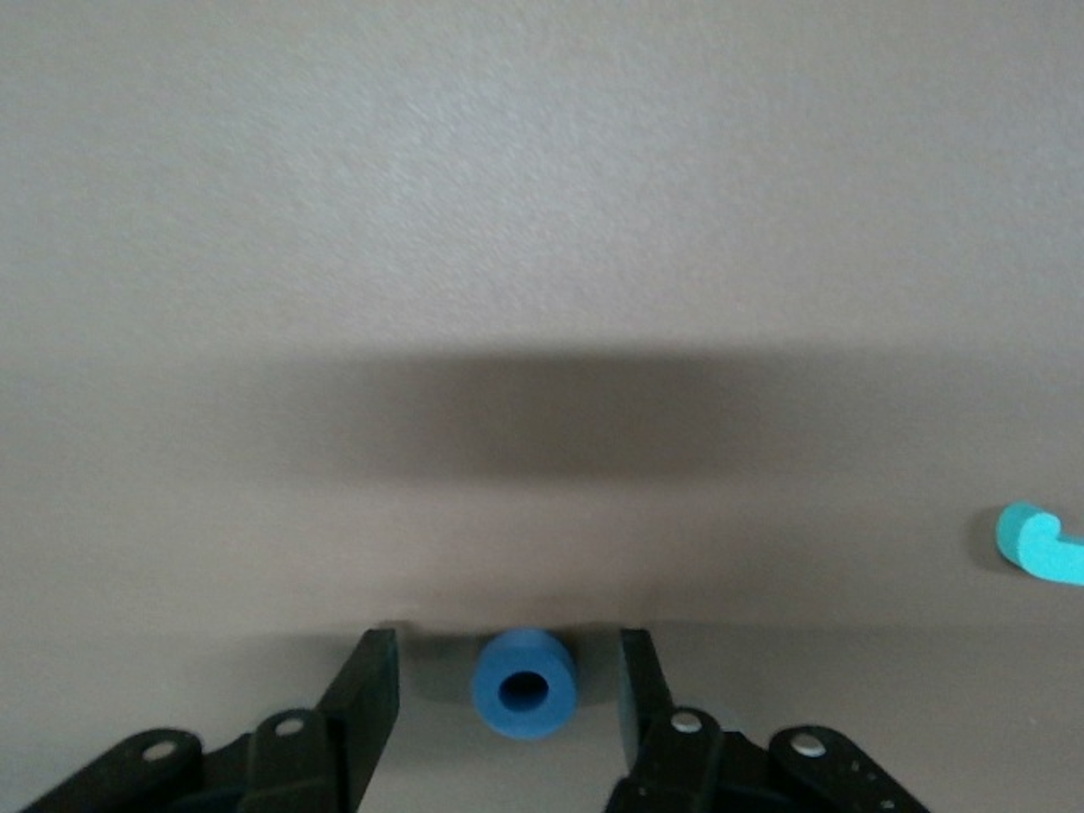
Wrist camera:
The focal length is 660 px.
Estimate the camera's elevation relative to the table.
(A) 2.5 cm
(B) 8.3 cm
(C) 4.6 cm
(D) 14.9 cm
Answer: D
